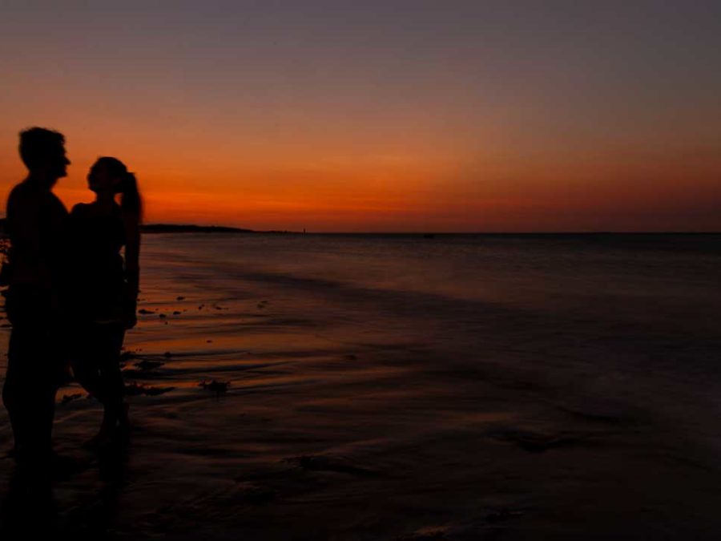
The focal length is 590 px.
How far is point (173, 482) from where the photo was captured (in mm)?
4367

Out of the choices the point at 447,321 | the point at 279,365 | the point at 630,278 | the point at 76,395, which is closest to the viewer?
the point at 76,395

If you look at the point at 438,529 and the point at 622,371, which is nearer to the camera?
the point at 438,529

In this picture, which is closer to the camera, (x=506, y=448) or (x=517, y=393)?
(x=506, y=448)

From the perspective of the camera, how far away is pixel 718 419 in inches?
267

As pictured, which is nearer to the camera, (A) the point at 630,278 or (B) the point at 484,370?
(B) the point at 484,370

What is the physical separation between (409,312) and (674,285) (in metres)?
19.1

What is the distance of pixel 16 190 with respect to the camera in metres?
4.17

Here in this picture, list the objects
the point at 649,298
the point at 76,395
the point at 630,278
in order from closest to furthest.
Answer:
the point at 76,395 < the point at 649,298 < the point at 630,278

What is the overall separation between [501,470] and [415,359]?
196 inches

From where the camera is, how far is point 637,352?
452 inches

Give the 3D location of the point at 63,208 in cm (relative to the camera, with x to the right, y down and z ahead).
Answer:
(-217, -45, 432)

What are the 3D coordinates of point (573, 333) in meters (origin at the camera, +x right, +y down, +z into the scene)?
(5.00, 1.47, 13.75)

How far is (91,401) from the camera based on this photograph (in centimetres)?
656

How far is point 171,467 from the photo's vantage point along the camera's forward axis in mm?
4668

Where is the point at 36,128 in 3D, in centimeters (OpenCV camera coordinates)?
(-237, -104, 432)

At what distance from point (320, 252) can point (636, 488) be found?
64.6m

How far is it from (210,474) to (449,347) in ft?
23.4

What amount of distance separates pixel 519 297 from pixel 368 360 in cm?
1364

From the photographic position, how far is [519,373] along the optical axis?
8.97m

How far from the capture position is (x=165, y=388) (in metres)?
7.18

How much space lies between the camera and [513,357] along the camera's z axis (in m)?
10.3

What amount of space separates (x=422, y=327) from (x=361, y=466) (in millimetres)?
9105
